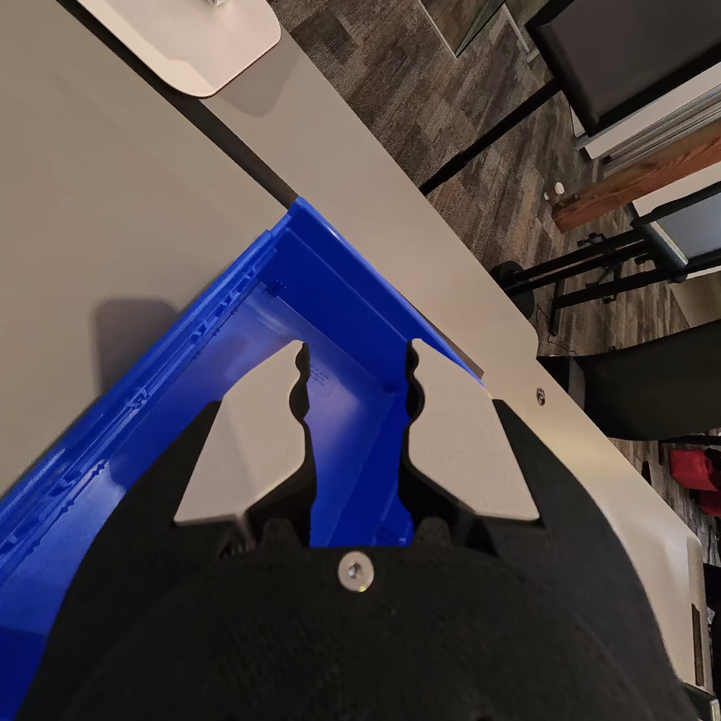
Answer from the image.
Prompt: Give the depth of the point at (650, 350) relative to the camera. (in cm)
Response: 83.9 cm.

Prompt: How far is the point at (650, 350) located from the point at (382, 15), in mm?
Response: 2069 mm.

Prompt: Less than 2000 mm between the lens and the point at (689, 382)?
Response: Yes.

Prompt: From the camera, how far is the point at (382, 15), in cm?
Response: 160.0 cm.

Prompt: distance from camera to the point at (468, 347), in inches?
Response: 17.0 in.

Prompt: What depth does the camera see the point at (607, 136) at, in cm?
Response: 290.8 cm.

